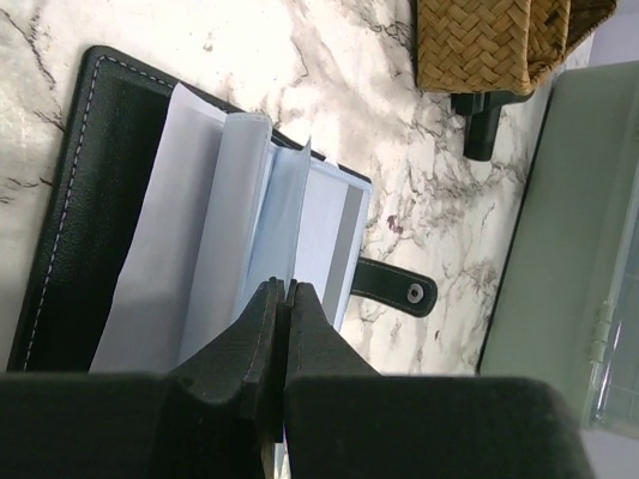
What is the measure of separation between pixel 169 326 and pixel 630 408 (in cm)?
46.5

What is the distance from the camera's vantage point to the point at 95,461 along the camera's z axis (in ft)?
0.099

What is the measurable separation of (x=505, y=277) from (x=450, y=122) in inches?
10.79

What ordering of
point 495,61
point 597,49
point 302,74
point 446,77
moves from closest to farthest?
point 302,74
point 495,61
point 446,77
point 597,49

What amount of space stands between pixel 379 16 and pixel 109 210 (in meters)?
0.172

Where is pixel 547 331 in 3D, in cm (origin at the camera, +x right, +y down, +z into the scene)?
(23.8, 9.6, 49.5)

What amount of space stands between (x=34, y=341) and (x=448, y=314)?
0.349 m

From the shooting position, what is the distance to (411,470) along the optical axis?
0.030 meters

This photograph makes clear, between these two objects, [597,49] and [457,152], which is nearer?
[457,152]

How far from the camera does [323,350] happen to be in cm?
8.9

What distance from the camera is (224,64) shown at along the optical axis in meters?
0.161

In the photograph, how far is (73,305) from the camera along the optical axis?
13.3 cm

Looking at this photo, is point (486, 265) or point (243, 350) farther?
point (486, 265)

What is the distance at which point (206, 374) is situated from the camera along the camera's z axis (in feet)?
0.251

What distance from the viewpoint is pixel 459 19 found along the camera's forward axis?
243mm

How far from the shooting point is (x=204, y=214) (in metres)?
0.159

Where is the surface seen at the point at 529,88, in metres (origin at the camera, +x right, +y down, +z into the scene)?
(0.111, -0.080, 0.249)

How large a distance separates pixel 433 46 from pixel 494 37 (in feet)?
0.110

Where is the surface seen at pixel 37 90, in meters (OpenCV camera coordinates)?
(-0.070, -0.037, 0.114)

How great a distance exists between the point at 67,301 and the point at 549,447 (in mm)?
131

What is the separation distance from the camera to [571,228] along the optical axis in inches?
20.30

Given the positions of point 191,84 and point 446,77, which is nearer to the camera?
point 191,84

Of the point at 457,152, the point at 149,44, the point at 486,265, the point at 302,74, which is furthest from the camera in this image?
the point at 486,265
